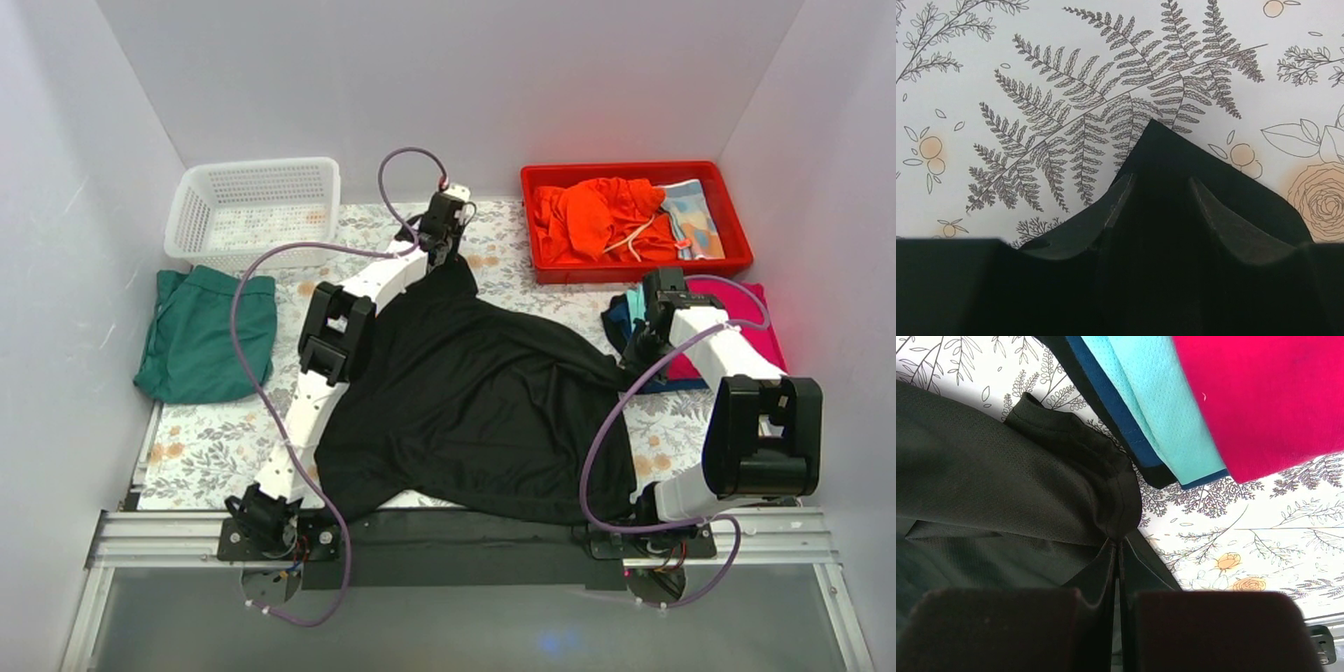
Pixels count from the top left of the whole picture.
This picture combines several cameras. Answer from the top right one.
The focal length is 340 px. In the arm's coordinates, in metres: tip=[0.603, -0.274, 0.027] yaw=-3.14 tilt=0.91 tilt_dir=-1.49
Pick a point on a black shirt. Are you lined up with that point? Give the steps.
Black shirt: pixel (1158, 148)
Where the gripper would land if lowered vertically: (1160, 182)
Error right in the image ≈ -0.001 m
Error up in the image ≈ 0.015 m
Image right, in the arm's axes = (cos(yaw), sin(yaw)) = (cos(-3.14), sin(-3.14)) = (-1.000, -0.002)
Image up, in the arm's axes = (-sin(yaw), cos(yaw)) = (0.002, -1.000)
Move = error right × image right + error up × image up = -0.001 × (-1.000, -0.002) + 0.015 × (0.002, -1.000) = (0.001, -0.015) m
Target = tip + move = (0.603, -0.274) + (0.001, -0.015) = (0.604, -0.289) m
Length of the move = √(0.001² + (-0.015)²) = 0.015 m
Lined up (within 0.02 m)? 0.015 < 0.02, so yes
